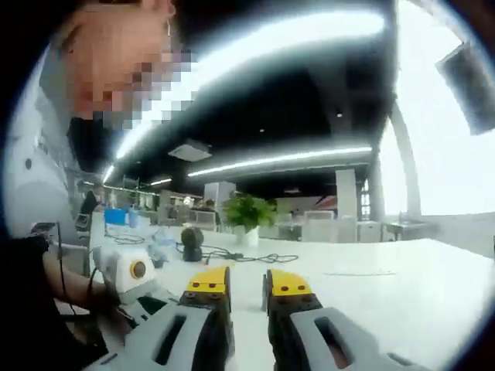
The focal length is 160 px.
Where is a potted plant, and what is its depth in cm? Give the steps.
Location: (246, 212)
Opposite edges: (236, 235), (257, 197)
Apparent size = sqrt((257 - 236)^2 + (235 - 197)^2) = 43 px
Actual size: about 26.5 cm
Depth = focal length * actual size / apparent size = 160 * 26.5 / 43 = 98.6 cm
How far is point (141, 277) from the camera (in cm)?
15.1
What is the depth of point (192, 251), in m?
0.57
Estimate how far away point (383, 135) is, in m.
2.67
